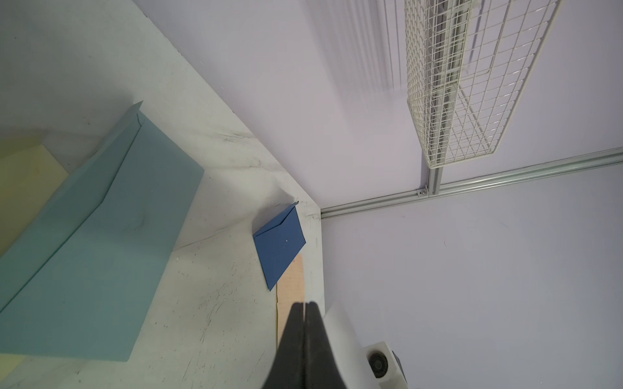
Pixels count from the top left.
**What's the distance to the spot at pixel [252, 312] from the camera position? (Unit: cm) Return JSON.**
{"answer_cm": 37.4}

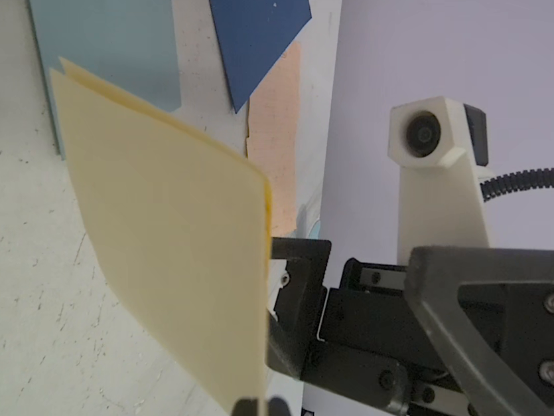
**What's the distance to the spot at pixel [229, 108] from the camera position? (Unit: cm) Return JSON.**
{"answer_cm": 38.0}

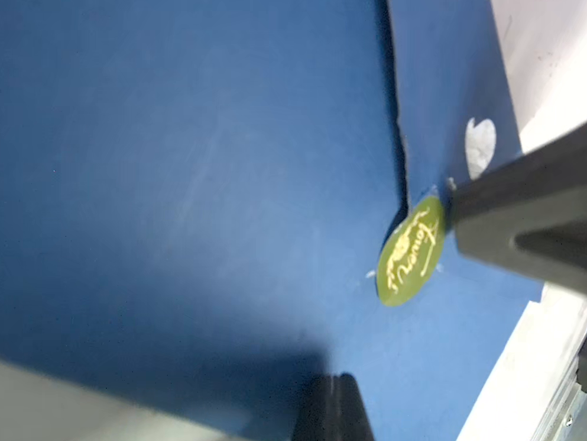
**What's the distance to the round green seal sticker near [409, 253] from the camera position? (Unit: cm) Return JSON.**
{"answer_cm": 10.6}

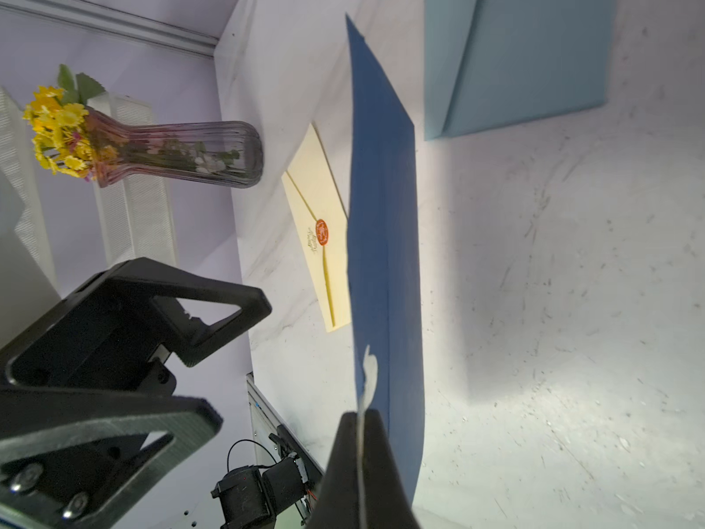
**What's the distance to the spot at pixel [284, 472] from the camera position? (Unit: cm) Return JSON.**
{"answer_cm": 51.0}

